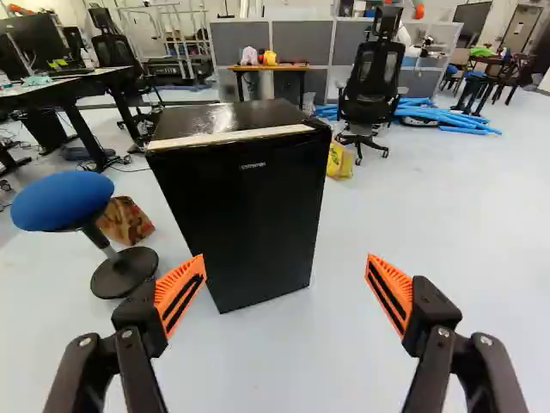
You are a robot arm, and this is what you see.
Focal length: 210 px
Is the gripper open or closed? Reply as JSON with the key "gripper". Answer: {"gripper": "open"}
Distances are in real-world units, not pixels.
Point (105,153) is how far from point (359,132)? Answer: Approximately 256.1 cm.
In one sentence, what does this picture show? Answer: It shows a small black fridge on the floor of a workspace, seen from behind a gripper with orange-tipped fingers.
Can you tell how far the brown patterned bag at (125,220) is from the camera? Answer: Close to 115.3 cm.
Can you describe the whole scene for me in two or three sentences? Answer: A black mini fridge stands on a pale floor in a workspace, with a blue-topped stool and a brown patterned bag to its left. Behind it are desks, black office chairs, grey partition panels and a pile of long blue pieces on the floor. Two black gripper fingers with orange tips reach in from the bottom of the view.
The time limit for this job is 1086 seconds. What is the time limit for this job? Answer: 1086 seconds
